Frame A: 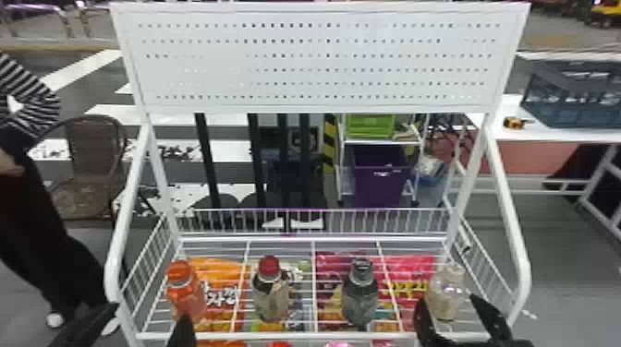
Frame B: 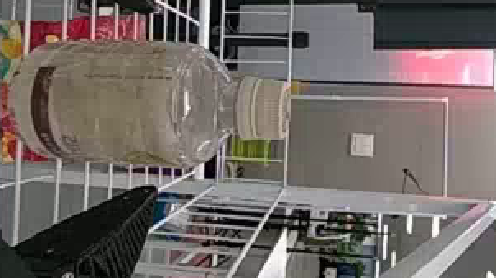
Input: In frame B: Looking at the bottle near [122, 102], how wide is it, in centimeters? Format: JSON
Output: {"answer_cm": 5.7}
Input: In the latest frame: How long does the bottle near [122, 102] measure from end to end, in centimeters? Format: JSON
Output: {"answer_cm": 12.7}
